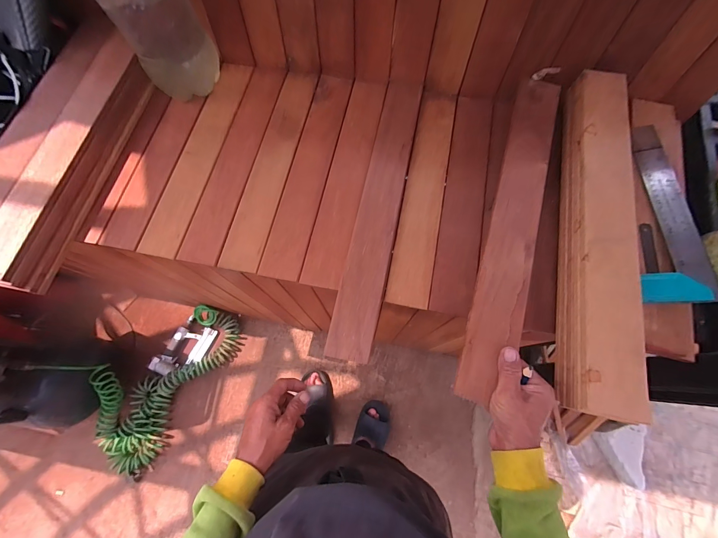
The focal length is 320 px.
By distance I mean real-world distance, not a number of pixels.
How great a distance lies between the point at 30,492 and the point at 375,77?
5.785 ft

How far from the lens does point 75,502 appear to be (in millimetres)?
1135

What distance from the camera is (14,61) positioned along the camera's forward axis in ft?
1.77

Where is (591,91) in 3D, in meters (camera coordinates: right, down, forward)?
(0.361, -0.276, 0.499)

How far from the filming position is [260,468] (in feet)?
1.22

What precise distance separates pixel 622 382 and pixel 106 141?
0.82m

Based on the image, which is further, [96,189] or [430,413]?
[430,413]

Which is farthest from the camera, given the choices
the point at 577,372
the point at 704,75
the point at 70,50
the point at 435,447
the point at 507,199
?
the point at 435,447

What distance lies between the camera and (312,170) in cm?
55.3

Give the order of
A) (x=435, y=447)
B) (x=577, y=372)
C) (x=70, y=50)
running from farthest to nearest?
(x=435, y=447)
(x=70, y=50)
(x=577, y=372)

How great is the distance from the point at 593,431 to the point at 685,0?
1174 mm

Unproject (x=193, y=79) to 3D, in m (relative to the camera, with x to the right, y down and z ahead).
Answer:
(-0.296, -0.339, 0.574)

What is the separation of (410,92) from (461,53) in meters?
0.10

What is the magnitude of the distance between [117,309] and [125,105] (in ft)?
3.46

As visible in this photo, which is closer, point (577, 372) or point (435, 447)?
point (577, 372)

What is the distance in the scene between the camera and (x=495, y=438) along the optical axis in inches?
14.20

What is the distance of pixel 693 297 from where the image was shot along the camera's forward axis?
0.40m

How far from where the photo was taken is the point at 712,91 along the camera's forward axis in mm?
516

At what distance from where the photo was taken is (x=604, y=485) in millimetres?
1091

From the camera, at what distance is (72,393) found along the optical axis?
40.09 inches

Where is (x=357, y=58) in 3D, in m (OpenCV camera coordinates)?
(-0.003, -0.385, 0.587)

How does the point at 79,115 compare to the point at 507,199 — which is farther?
the point at 79,115

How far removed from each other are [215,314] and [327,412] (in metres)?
0.57
